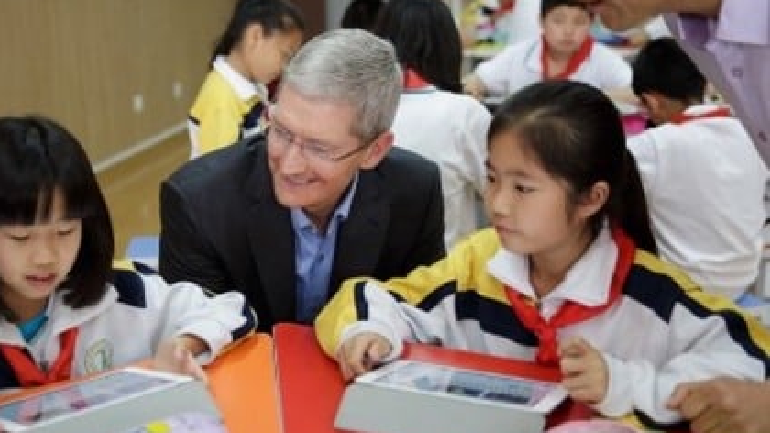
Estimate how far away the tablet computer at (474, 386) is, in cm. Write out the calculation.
Opposite edges: (372, 370), (564, 399)
Actual span ≈ 29.9 cm
Apparent span = √((564 - 372)² + (399 - 370)²) = 194 px
Focal length ≈ 940 px
Depth = focal length × actual span / apparent span = 940 × 29.9 / 194 = 144.9 cm
